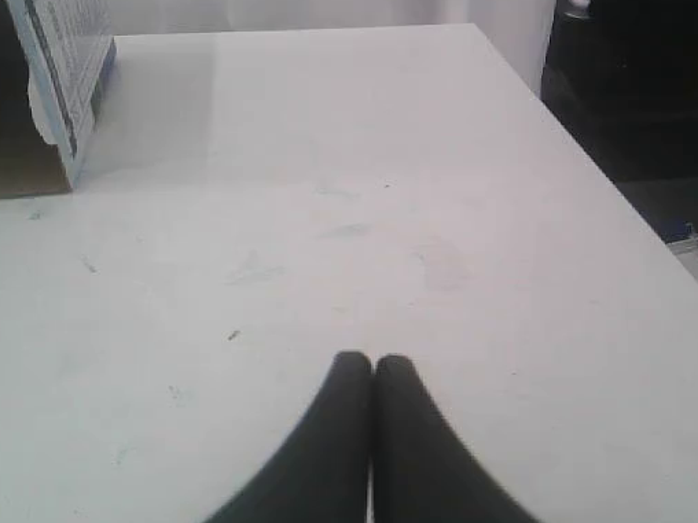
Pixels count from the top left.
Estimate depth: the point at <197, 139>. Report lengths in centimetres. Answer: about 52.2 cm
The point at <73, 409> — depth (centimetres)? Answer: about 31.7 cm
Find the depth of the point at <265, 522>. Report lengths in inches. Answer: about 2.7 in
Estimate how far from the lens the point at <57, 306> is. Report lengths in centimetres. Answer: about 37.1 cm
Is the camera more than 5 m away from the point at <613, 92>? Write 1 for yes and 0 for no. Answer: 0
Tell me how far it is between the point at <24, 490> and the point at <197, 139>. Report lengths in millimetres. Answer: about 301 mm
